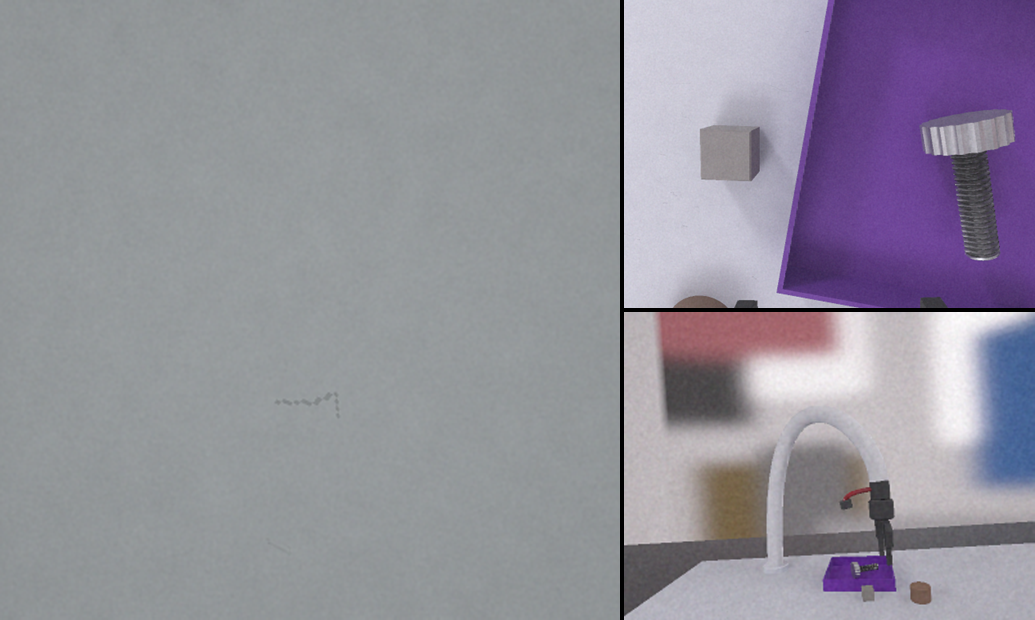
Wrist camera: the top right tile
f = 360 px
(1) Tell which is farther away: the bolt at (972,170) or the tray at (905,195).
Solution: The tray
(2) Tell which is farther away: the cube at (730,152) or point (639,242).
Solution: Point (639,242)
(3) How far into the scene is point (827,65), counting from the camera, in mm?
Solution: 221 mm
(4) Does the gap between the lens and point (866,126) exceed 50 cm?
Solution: No
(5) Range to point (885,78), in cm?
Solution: 22.3 cm
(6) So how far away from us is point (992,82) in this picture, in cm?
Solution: 22.5 cm
